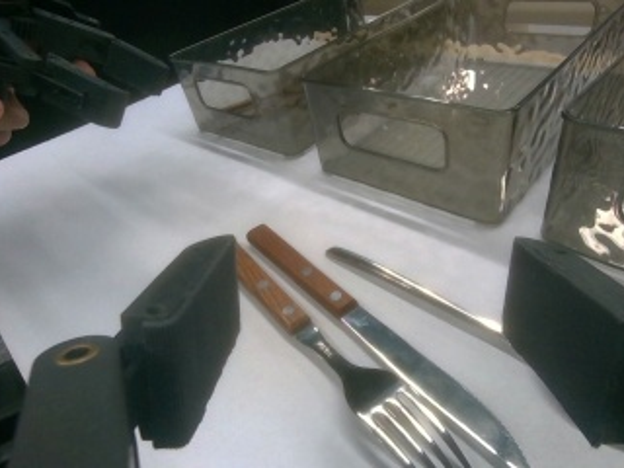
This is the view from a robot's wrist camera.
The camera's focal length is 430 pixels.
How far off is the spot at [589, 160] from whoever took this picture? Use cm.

Roughly 19.0 cm.

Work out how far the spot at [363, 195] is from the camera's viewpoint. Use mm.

About 308 mm.

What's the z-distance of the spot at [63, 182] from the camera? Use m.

Estimated at 0.419 m.

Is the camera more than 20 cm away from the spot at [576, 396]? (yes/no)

No

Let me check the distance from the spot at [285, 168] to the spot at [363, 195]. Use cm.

Best guess: 8.3 cm.

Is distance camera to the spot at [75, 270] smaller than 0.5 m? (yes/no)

Yes

